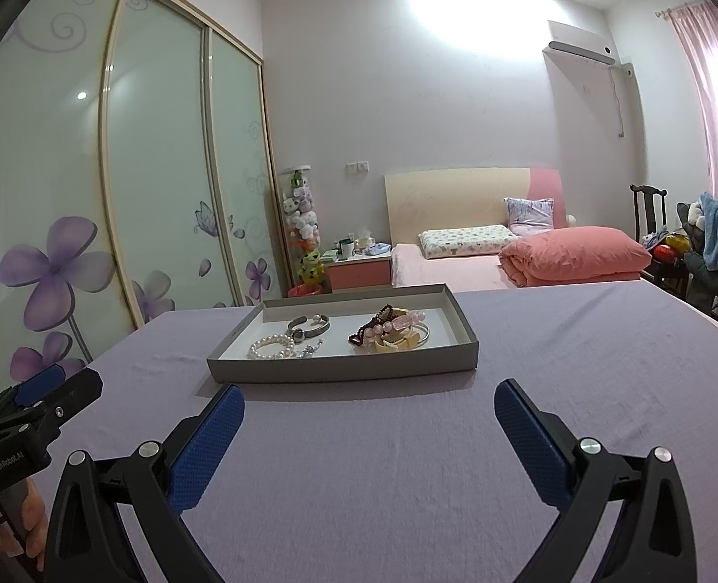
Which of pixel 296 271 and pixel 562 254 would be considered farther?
pixel 296 271

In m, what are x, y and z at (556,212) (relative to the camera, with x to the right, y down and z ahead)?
(1.588, -0.649, 2.003)

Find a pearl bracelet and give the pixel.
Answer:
(271,347)

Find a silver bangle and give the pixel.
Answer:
(310, 325)

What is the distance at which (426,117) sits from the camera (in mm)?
2017

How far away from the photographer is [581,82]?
165.7cm

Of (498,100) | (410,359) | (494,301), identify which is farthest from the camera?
(498,100)

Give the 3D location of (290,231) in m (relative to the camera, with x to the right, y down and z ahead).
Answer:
(-0.523, -0.461, 2.237)

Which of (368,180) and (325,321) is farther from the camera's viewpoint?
(368,180)

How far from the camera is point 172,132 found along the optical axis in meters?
1.107

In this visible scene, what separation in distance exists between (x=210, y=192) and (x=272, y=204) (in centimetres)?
82.1

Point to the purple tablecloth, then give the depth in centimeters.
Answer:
(371, 469), 20.8 centimeters

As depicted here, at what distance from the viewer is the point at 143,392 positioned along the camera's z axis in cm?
33.4

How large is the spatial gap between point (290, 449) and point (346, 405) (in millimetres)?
76

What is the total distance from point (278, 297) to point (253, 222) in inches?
24.30

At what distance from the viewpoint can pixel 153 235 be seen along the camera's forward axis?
3.417ft

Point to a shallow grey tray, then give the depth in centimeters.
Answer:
(341, 369), 32.0 centimeters

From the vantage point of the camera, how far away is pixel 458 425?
23.7cm

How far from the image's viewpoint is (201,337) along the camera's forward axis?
494 mm

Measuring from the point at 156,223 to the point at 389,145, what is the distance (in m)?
1.741

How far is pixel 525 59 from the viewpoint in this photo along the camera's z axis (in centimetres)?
169.8
